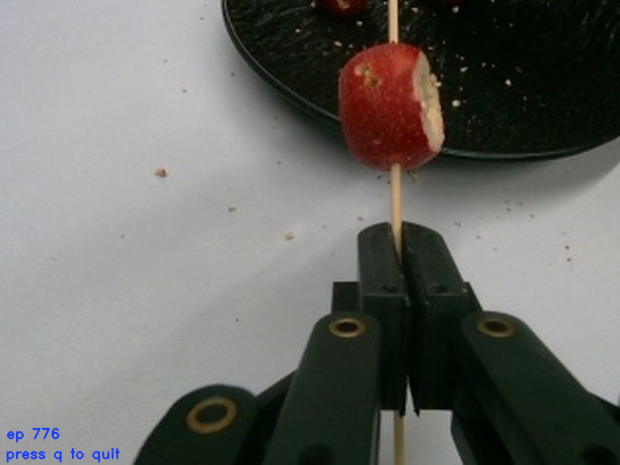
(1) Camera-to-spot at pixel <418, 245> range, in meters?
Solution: Its depth is about 0.091 m.
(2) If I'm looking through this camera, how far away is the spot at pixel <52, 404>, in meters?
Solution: Estimated at 0.121 m.
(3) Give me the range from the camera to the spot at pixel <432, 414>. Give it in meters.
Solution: The spot at pixel <432, 414> sits about 0.109 m away.
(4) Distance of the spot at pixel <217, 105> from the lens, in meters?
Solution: I'd say 0.189 m.
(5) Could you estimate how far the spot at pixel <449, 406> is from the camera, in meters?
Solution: Somewhere near 0.076 m.
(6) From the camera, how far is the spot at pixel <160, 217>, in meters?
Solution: 0.156 m.
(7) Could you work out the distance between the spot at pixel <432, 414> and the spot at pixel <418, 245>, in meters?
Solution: Roughly 0.049 m in a straight line.
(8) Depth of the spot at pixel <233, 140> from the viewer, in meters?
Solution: Looks like 0.177 m.
